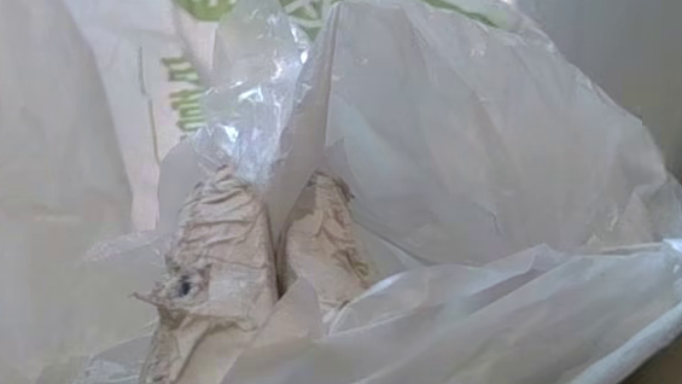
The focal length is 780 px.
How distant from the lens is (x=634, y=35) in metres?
0.282

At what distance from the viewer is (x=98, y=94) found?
216 mm

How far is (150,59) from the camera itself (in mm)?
216

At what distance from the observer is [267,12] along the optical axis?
0.677 feet

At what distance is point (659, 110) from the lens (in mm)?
265

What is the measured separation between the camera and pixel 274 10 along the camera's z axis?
20.7 centimetres
